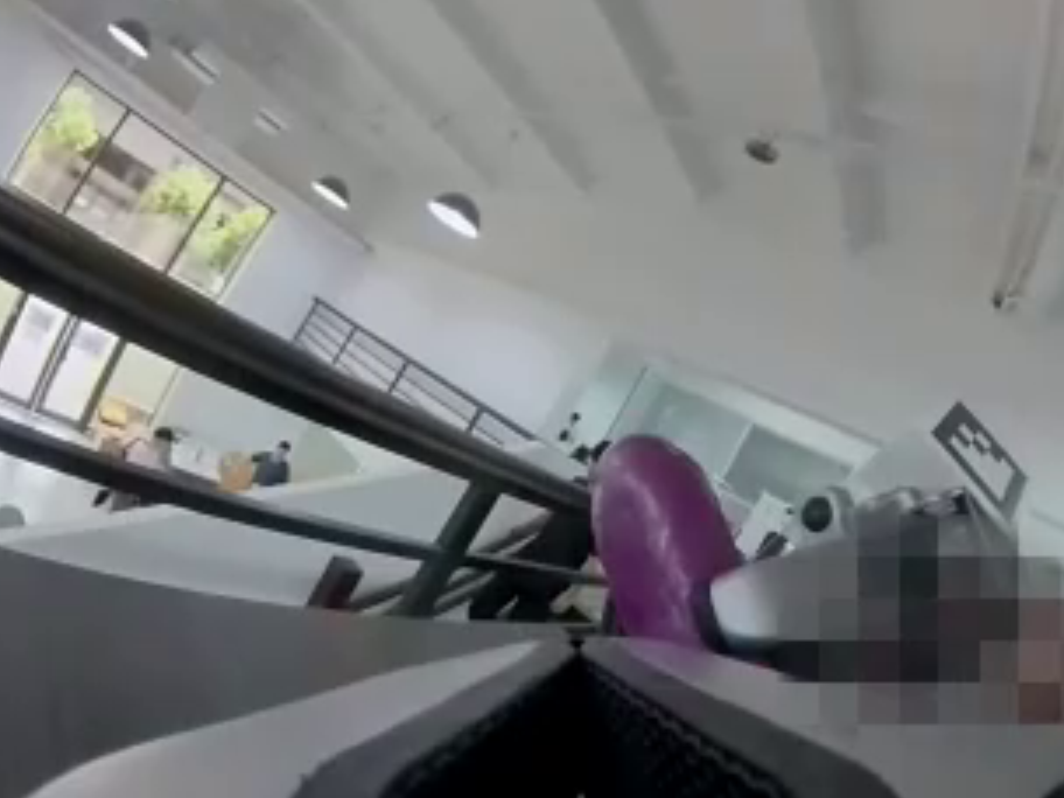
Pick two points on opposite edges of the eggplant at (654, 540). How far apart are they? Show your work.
True span ≈ 5.1 cm
Opposite edges: (596, 540), (733, 540)
Span in the image = 733 - 596 = 137 px
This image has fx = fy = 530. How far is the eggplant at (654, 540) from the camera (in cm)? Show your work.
Distance = focal length × true span / span in the image = 530 × 5.1 / 137 = 19.7 cm
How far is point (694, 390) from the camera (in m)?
5.59
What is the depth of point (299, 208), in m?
6.43
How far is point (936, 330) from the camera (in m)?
3.33
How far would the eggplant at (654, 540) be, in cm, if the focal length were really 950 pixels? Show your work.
Distance = focal length × true span / span in the image = 950 × 5.1 / 137 = 35.4 cm
